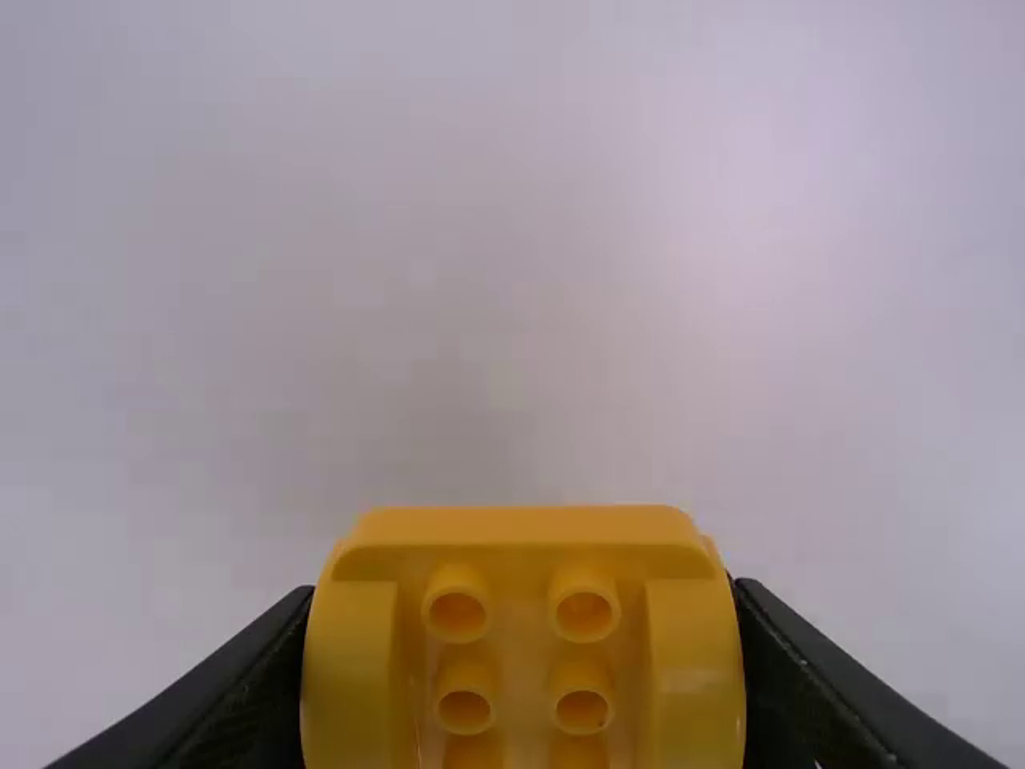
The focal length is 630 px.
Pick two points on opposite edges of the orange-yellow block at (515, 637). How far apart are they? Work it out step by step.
Physical span ~ 5.7 cm
Edge pixels: (306, 637), (739, 637)
Span in the image = 739 - 306 = 433 px
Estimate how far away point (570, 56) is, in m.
0.184
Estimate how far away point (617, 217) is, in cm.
19.6
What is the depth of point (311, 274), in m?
0.214
